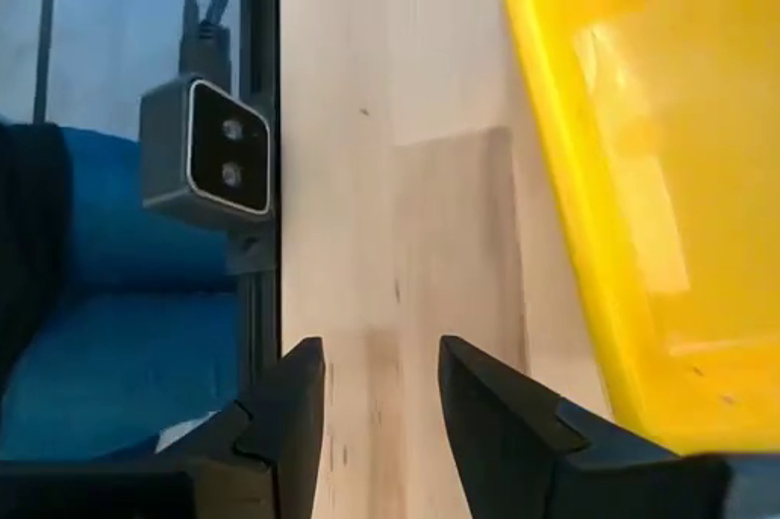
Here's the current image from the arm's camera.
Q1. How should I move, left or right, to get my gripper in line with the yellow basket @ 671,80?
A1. right

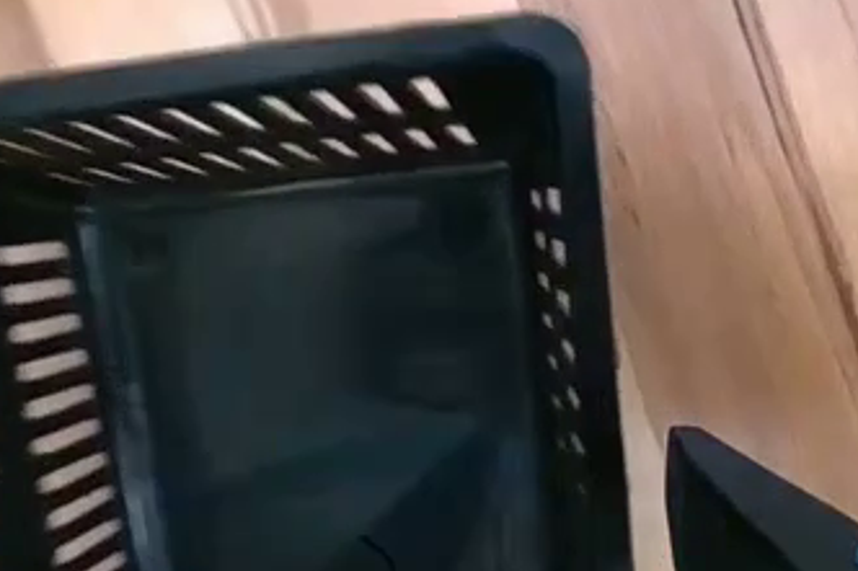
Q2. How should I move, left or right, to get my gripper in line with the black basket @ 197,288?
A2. left

